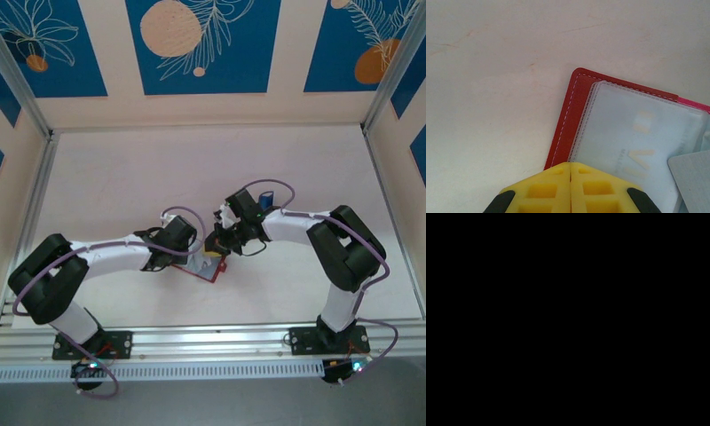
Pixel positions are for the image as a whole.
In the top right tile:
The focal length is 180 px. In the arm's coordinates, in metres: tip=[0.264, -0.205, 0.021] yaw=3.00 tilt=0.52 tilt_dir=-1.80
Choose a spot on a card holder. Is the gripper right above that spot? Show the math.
Card holder: pixel (572, 115)
Where the gripper would land: (570, 167)
Offset right in the picture ≈ 0.001 m
Offset up in the picture ≈ 0.030 m
Picture right, in the arm's axes = (cos(yaw), sin(yaw)) = (cos(3.00), sin(3.00)) = (-0.990, 0.141)
Picture up, in the arm's axes = (-sin(yaw), cos(yaw)) = (-0.141, -0.990)
Move = offset right × picture right + offset up × picture up = 0.001 × (-0.990, 0.141) + 0.030 × (-0.141, -0.990) = (-0.005, -0.030) m
Goal = tip + move = (0.264, -0.205) + (-0.005, -0.030) = (0.259, -0.235) m
Length of the move = √((-0.005)² + (-0.030)²) = 0.030 m
Lined up (within 0.02 m)? 0.030 ≥ 0.02, so no
